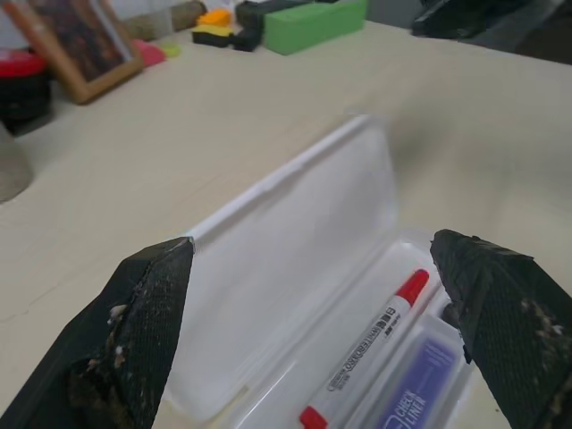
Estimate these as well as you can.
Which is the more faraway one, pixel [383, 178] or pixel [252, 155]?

pixel [252, 155]

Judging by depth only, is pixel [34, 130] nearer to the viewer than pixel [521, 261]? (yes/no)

no

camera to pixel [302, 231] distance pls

214 millimetres

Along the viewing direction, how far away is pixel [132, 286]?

69 millimetres

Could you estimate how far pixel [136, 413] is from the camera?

63 millimetres

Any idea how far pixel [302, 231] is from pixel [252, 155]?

192 millimetres

